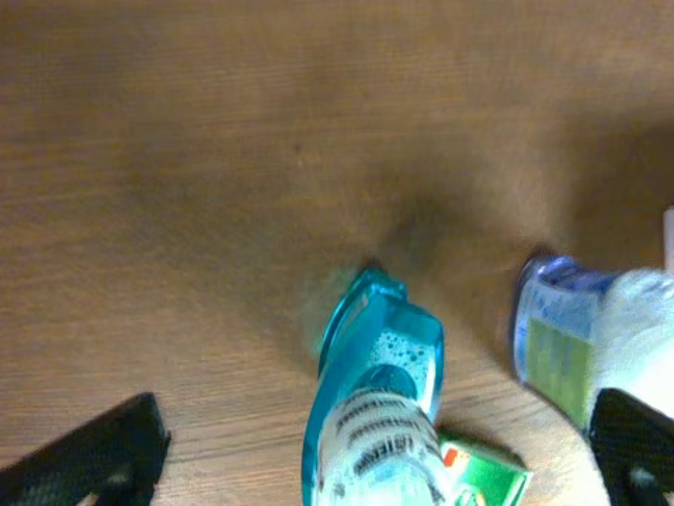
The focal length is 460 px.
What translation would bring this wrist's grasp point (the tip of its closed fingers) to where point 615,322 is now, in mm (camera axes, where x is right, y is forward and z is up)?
(103, 77, 6)

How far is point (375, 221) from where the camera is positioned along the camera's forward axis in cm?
27.5

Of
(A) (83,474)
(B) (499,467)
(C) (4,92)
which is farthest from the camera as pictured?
(C) (4,92)

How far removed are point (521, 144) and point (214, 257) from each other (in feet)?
0.652

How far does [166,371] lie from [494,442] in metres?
0.207

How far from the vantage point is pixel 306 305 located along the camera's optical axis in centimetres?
27.9

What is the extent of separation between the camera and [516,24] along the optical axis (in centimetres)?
26.8

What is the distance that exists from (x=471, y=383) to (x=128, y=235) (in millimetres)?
225

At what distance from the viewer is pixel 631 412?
76 millimetres

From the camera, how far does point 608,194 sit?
271 mm

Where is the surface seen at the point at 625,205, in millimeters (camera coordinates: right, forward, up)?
(183, 271, 30)

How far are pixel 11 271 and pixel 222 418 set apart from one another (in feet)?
0.486

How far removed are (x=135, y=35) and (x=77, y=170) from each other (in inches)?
3.33

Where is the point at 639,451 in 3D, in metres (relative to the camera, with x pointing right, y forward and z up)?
(0.052, 0.073, -0.035)

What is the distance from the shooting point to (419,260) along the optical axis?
27.6 cm

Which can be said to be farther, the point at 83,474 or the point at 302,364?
the point at 302,364

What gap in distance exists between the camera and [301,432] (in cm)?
28.2

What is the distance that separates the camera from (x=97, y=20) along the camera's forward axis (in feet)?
0.901

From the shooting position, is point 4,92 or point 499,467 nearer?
point 499,467

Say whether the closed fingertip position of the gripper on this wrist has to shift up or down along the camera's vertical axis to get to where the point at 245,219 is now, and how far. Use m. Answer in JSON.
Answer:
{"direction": "up", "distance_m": 0.053}

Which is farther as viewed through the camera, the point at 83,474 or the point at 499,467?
the point at 499,467

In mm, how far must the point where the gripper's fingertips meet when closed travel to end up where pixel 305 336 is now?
188

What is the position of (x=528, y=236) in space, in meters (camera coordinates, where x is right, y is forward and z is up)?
(0.120, 0.273, 0.010)

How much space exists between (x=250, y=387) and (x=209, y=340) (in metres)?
0.037

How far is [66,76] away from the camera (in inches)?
10.89

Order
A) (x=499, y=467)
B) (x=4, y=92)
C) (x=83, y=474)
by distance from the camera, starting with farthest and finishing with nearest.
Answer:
(x=4, y=92)
(x=499, y=467)
(x=83, y=474)

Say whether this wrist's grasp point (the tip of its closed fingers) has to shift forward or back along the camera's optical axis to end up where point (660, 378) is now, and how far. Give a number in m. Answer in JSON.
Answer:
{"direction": "forward", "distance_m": 0.058}
